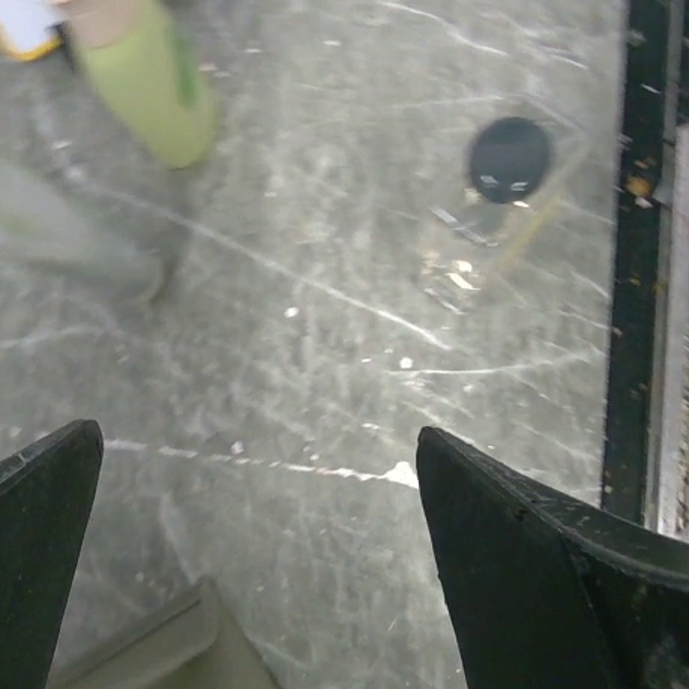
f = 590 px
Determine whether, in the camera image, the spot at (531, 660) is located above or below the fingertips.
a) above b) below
b
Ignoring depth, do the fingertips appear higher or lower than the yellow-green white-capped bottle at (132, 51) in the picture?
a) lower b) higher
a
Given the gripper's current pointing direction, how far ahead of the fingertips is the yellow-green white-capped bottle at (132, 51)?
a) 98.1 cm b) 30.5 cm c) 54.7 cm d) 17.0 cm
b
